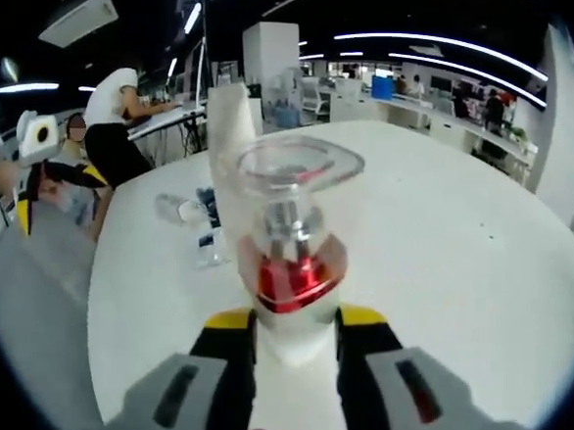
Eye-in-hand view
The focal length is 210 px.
(1) camera distance: the surface at [274, 298] less than the surface at [362, 223]?
Solution: yes
(2) Is the surface at [345, 243] nearer to the camera than the surface at [125, 193], or the other way round?
Solution: the surface at [345, 243]
(3) Say whether the surface at [447, 205] sits closer to the lens than the surface at [288, 54] does.
Solution: yes
(4) At what distance from the camera does the surface at [262, 90] appear (metres)?
Solution: roughly 3.862 meters
(5) Based on this photo, what's the distance between the surface at [345, 243] and the surface at [447, 205] (metres)?
Solution: roughly 0.244 meters
(6) How far is the surface at [262, 90] to the surface at [288, 54] (metres)?
Solution: roughly 1.121 meters
